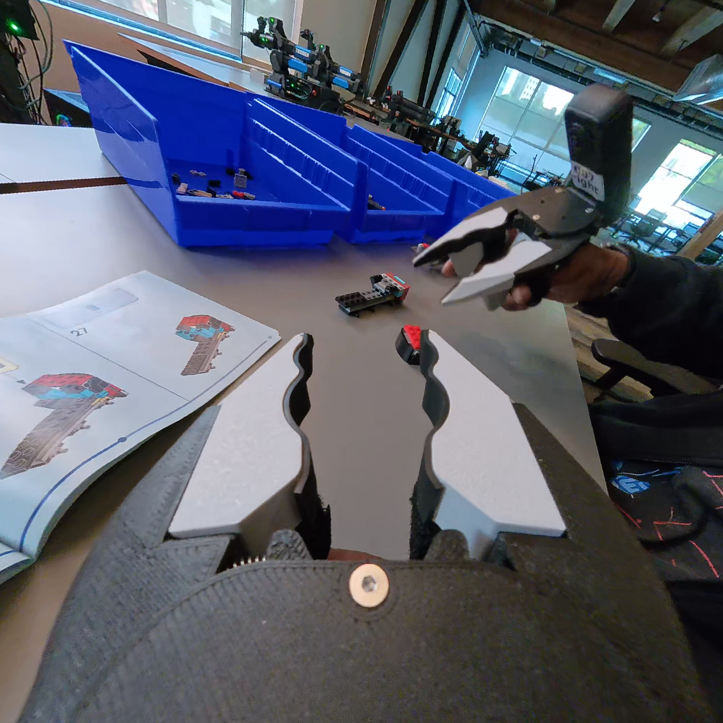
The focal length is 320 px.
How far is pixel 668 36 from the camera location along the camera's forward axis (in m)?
4.853

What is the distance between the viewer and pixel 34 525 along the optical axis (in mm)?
125

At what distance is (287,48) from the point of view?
1869 mm

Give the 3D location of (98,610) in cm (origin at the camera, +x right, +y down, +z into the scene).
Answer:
(-4.1, 3.9, 5.1)

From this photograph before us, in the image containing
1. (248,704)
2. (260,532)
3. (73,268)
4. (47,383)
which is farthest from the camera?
(73,268)

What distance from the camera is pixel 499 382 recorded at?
1.052 feet

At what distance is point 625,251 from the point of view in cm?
32.4

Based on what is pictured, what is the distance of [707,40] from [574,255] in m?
7.697

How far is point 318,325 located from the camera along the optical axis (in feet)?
0.980

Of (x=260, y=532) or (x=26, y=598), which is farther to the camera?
(x=26, y=598)

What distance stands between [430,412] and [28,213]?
1.280 feet

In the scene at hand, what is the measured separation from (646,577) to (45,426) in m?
0.212

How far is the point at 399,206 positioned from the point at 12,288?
546mm

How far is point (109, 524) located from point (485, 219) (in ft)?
1.162

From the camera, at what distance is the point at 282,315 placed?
293 millimetres

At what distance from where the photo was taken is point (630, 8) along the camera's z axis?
4796mm

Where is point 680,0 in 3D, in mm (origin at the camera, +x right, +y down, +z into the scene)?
(4191, -4728, 4198)

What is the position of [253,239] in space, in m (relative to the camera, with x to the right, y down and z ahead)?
(-0.116, -0.133, 0.356)

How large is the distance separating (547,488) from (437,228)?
23.22 inches

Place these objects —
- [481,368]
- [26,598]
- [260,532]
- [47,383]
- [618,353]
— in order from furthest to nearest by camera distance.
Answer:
[618,353]
[481,368]
[47,383]
[26,598]
[260,532]

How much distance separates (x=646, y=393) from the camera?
1.978 metres

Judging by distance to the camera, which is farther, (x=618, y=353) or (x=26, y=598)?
(x=618, y=353)

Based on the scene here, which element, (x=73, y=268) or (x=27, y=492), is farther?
(x=73, y=268)
